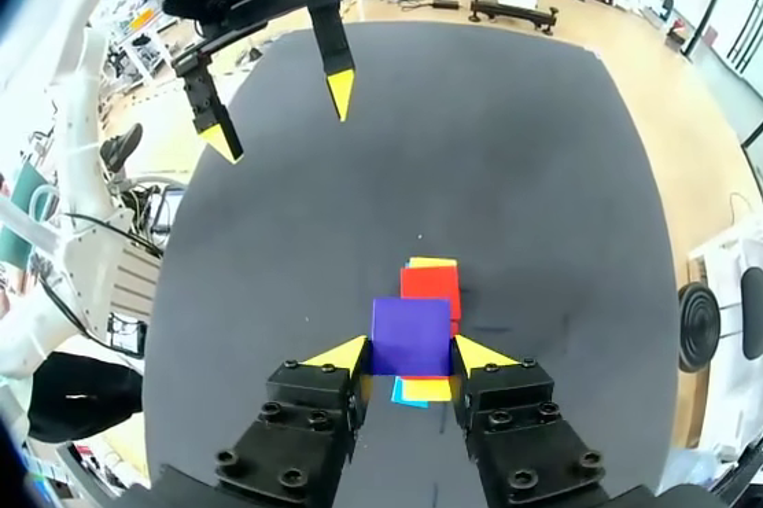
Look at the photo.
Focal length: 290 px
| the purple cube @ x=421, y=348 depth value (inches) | 4 |
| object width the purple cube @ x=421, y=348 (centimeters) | 3 |
